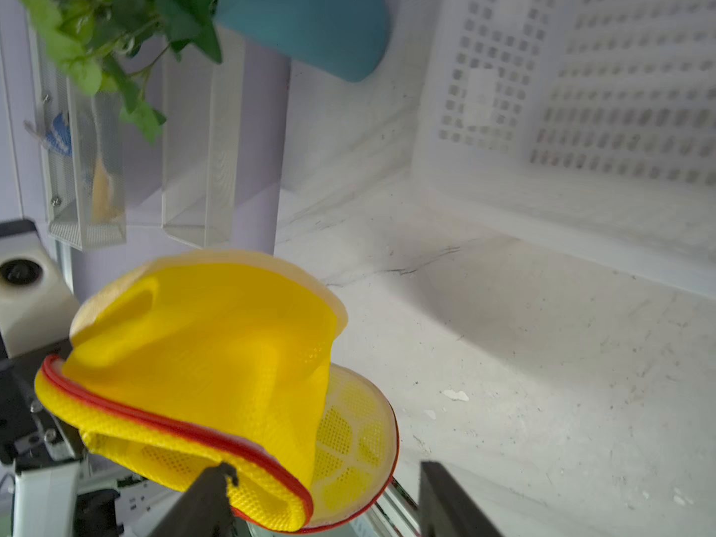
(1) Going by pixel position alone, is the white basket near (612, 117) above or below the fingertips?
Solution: above
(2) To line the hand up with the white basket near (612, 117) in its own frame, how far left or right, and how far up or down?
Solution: 221 mm right / 84 mm up
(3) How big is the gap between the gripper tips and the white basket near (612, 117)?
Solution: 325 mm
